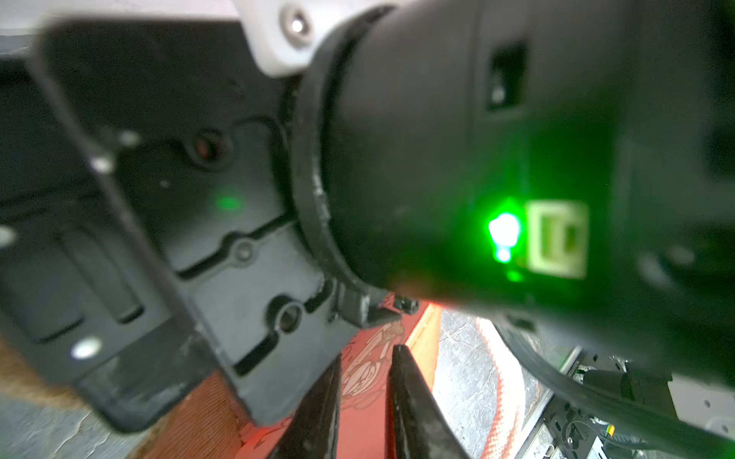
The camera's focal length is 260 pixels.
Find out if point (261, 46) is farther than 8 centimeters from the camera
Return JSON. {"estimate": false}
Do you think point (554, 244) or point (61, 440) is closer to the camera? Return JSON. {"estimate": "point (554, 244)"}
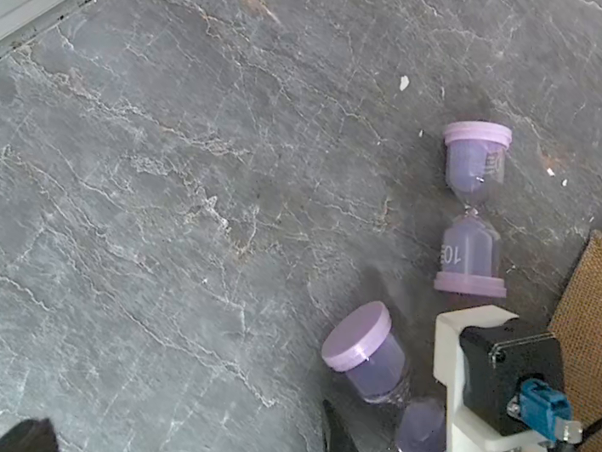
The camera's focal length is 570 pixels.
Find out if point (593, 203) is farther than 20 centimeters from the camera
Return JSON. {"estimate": true}
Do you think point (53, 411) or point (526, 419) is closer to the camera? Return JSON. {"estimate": "point (526, 419)"}
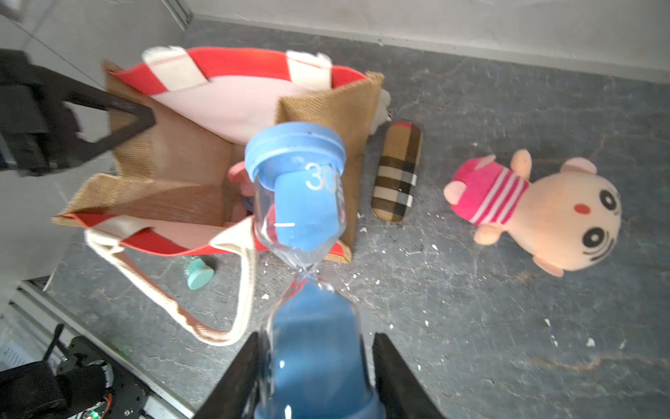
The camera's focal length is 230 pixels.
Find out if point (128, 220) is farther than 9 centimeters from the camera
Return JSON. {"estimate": true}
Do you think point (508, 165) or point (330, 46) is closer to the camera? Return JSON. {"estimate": "point (508, 165)"}
